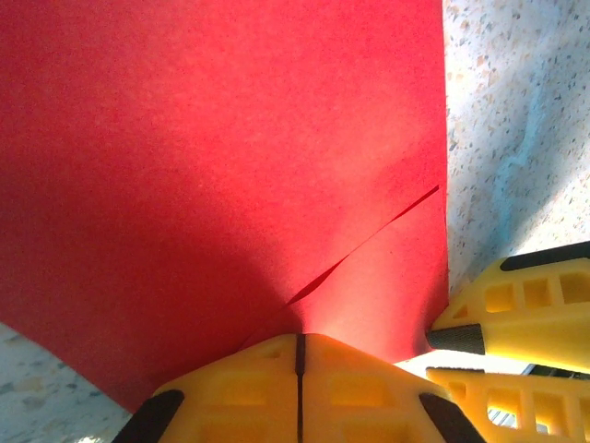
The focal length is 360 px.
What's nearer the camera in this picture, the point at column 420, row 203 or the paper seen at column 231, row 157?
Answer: the paper seen at column 231, row 157
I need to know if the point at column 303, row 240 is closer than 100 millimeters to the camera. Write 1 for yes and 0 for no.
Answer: 1
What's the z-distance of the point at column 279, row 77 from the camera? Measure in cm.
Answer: 6 centimeters
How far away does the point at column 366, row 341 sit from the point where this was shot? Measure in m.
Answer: 0.11 meters
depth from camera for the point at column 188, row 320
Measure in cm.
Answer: 7 centimeters
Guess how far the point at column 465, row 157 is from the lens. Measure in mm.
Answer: 109 millimeters
